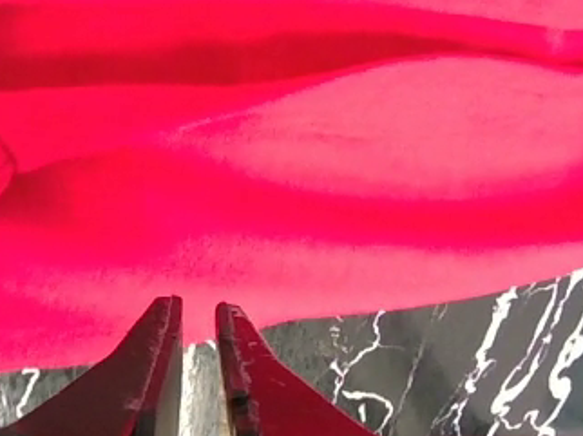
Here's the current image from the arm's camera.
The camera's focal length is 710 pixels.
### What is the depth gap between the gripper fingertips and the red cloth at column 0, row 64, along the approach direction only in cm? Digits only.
3.9

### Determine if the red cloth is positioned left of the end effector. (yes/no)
Yes.

